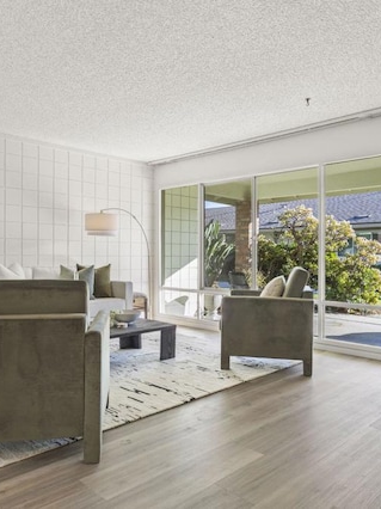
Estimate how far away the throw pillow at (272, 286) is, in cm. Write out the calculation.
Endpoints: (262, 289), (285, 289)
Real size ≈ 21.2 cm
Size in pixels = 285 − 262 = 23 px
Focal length ≈ 420 px
Depth = focal length × real size ÷ size in pixels = 420 × 21.2 ÷ 23 = 387.1 cm
